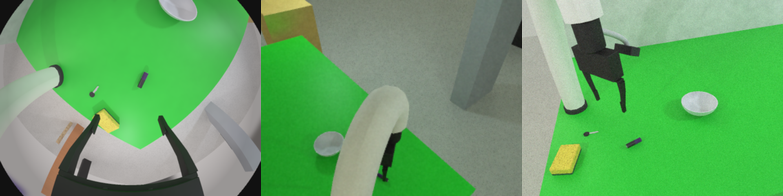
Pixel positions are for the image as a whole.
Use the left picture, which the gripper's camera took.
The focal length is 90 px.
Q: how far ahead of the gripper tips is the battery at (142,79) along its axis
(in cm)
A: 14.3 centimetres.
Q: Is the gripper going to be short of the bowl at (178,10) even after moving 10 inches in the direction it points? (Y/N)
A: N.
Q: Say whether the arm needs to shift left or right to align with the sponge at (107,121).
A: Left.
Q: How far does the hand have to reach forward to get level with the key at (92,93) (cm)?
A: 15.2 centimetres.
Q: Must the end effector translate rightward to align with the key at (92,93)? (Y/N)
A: N.
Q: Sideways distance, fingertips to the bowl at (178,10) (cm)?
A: 15.7 centimetres to the right.
